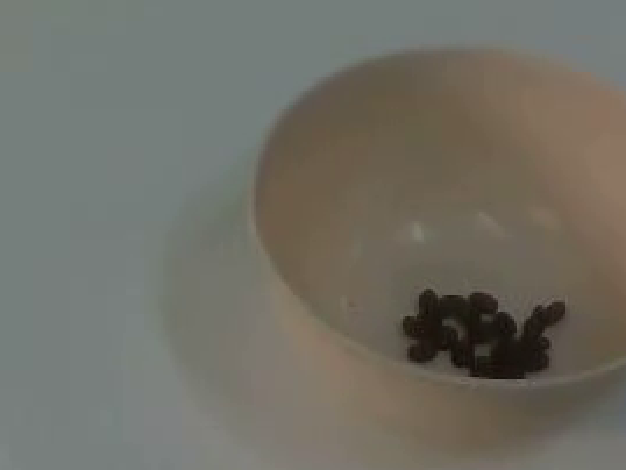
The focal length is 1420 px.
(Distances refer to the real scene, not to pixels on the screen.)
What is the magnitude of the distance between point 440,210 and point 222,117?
0.10 meters

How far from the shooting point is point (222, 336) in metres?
0.50

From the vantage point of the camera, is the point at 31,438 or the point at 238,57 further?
the point at 238,57

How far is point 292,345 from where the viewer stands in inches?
19.54

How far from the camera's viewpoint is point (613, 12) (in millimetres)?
632

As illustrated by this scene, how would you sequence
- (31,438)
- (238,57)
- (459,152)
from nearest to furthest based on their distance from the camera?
(31,438)
(459,152)
(238,57)

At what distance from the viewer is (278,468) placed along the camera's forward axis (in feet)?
1.52

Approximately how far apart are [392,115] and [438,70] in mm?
22

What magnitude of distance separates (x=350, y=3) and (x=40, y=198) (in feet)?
0.57

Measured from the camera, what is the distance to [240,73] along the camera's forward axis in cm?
59.1

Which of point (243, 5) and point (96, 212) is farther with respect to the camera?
point (243, 5)

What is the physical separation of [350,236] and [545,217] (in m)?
0.07

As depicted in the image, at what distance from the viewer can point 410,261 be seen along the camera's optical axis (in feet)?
1.72

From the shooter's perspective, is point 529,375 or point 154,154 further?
point 154,154

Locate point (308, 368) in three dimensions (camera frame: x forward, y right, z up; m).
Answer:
(0.490, -0.002, -0.046)

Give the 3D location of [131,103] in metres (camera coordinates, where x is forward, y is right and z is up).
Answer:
(0.574, -0.073, 0.053)

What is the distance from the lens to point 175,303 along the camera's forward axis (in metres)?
0.51

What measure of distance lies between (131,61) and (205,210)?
0.09 m

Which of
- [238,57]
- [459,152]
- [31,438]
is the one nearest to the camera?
[31,438]

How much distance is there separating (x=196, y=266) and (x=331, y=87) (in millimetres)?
84

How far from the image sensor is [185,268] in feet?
1.70

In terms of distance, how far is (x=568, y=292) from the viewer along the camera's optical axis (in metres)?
0.52

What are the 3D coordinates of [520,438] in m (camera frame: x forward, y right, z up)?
(0.472, 0.067, -0.067)
